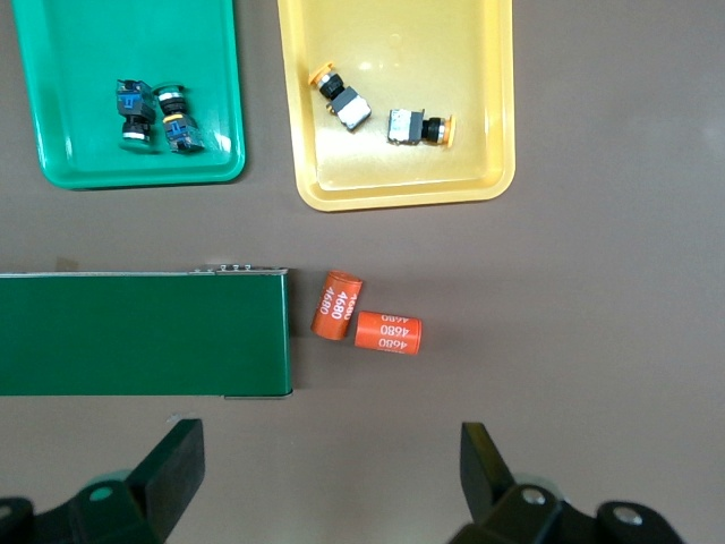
Q: quick q: the spot at (667, 252) farther from cam than the spot at (95, 521)?
A: yes
Q: Can you tell how far the spot at (163, 189) is from the camera? In m, please.
A: around 0.560 m
Q: What's the z-distance of the spot at (327, 102) from the camera? In m, please.
A: around 0.540 m
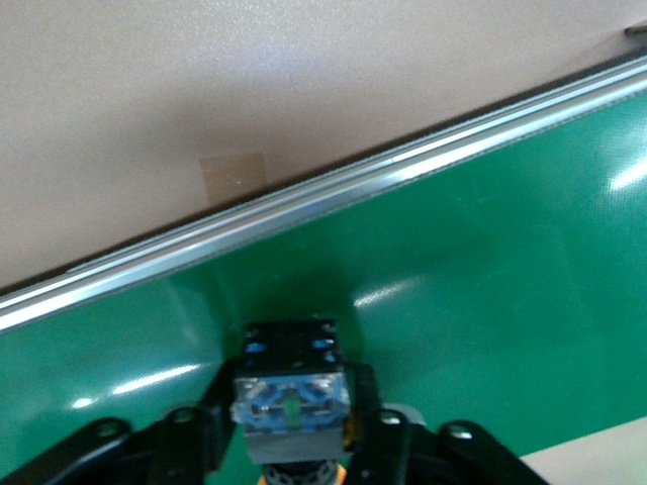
Q: quick q: the spot at (165, 268) farther from cam than the spot at (490, 167)?
A: no
Q: Can you tell how far the spot at (168, 357) is from the camera? In m, please.
A: around 0.170 m
Q: What's the z-distance of the spot at (273, 221) from the camera? In m, please.
A: around 0.124 m
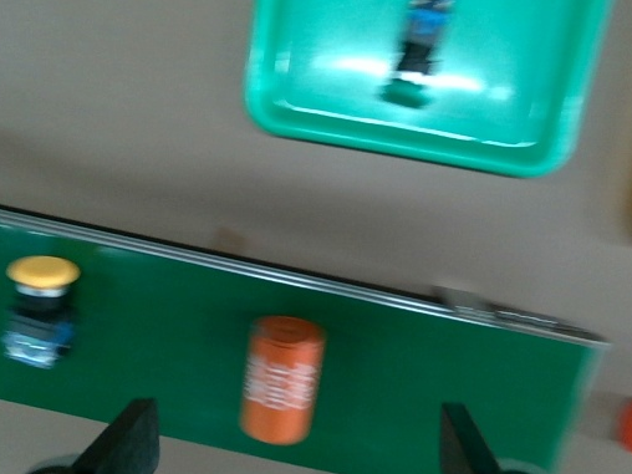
Q: quick q: the spot at (295, 404) farther from cam than the spot at (15, 395)?
A: no
Q: Can you tell how far the spot at (579, 41) is from the camera? In m, please.
A: around 0.347 m
Q: What's the z-distance of the spot at (256, 417) from the camera? In m, please.
A: around 0.340 m
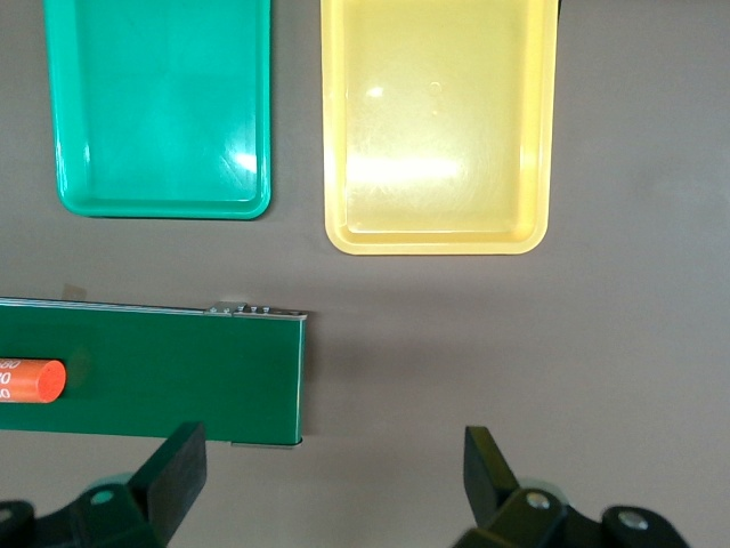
Q: Can you tell how far the spot at (45, 54) is from the camera? In m, please.
A: around 0.520 m
Q: What's the z-distance of the spot at (19, 169) from the camera? In m, please.
A: around 0.537 m
